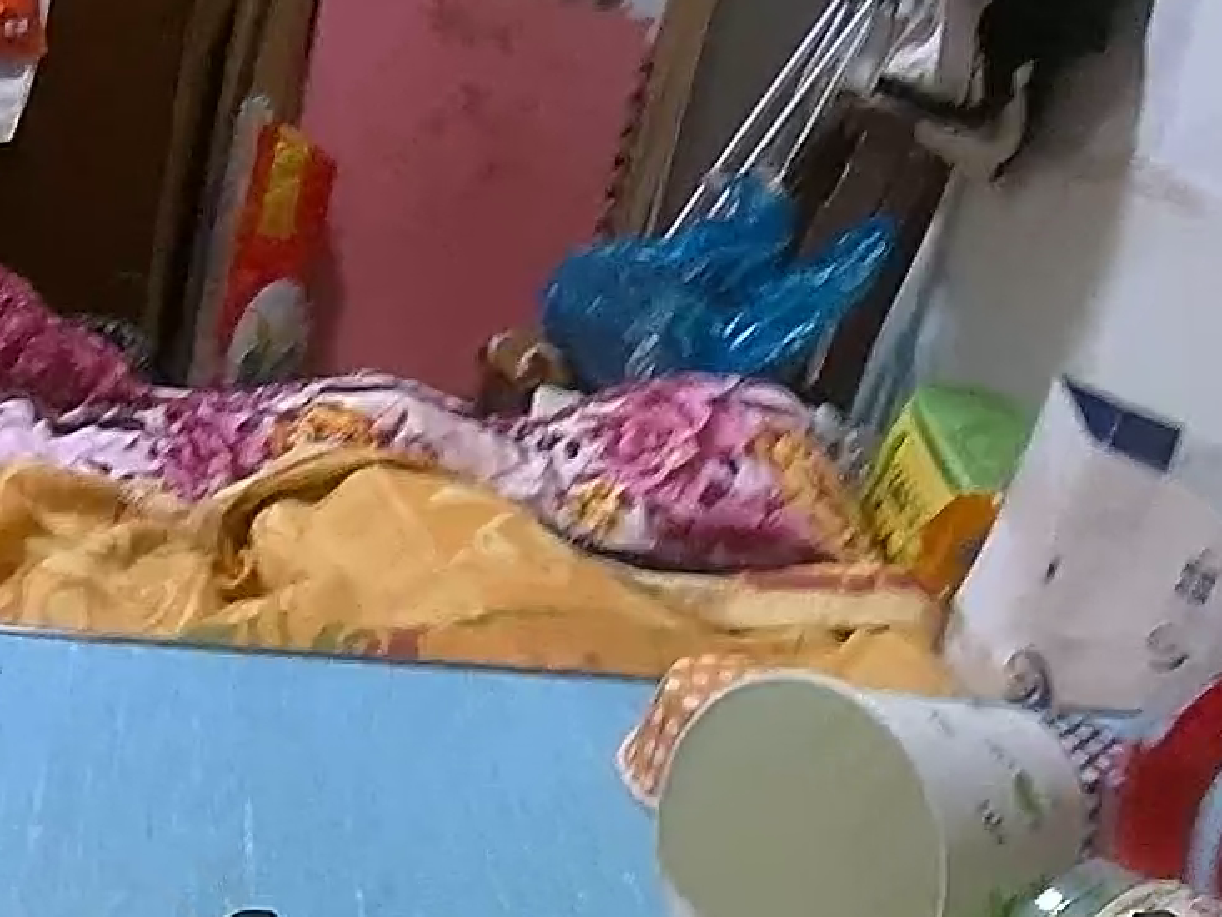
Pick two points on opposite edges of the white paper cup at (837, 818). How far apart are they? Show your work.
Real size ≈ 9.2 cm
Endpoints: (669, 911), (1032, 713)
Size in the image = √((1032 − 669)² + (911 − 713)²) = 413 px
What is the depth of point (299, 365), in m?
2.563
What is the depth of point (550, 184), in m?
2.595
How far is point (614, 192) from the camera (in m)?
2.651
